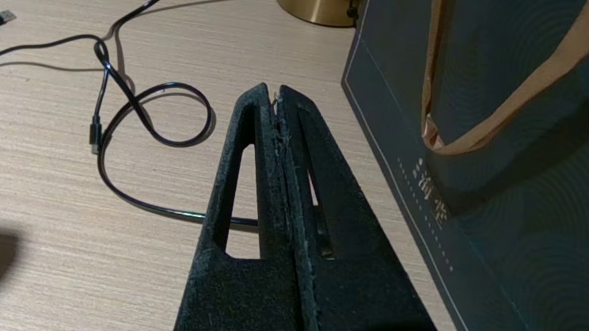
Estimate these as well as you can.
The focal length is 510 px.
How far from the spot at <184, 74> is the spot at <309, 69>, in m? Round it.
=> 0.11 m
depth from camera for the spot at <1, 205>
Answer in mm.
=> The depth is 318 mm.
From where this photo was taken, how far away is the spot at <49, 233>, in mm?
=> Around 309 mm.
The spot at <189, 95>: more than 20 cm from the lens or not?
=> yep
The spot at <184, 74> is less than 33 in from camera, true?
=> yep
